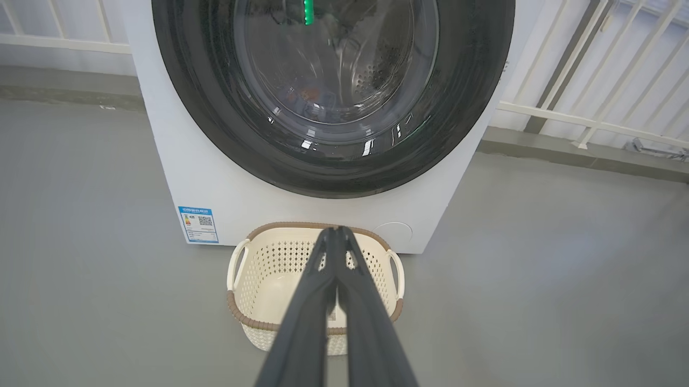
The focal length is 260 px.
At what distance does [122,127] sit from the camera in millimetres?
933

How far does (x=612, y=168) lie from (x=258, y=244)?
1817 mm

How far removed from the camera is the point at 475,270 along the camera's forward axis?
0.66 m

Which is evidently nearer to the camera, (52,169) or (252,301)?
(252,301)

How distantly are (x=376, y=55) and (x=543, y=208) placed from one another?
94.1 cm

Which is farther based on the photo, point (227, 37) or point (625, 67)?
point (625, 67)

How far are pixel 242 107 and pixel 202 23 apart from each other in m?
0.11

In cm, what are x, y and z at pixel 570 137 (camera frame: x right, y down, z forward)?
(129.5, -28.3, 145.5)

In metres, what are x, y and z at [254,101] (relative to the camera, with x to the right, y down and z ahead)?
(-0.134, -0.130, 0.398)

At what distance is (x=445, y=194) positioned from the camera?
1.752 ft

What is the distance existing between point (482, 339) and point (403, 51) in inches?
21.66

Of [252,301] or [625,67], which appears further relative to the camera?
[625,67]

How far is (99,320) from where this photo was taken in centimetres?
43.2

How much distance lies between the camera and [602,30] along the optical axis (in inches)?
43.15

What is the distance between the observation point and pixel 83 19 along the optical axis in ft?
2.87

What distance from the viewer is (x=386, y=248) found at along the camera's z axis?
502 mm

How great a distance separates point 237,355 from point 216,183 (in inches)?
11.67

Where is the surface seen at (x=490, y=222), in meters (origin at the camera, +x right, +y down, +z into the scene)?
(0.470, 0.115, 0.833)

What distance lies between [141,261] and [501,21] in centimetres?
74.7

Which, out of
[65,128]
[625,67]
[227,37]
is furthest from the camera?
[625,67]

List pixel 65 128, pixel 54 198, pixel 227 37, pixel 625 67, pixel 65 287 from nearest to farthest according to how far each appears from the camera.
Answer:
1. pixel 227 37
2. pixel 65 287
3. pixel 54 198
4. pixel 65 128
5. pixel 625 67

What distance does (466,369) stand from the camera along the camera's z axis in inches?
18.10

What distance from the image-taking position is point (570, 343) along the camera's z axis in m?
0.53
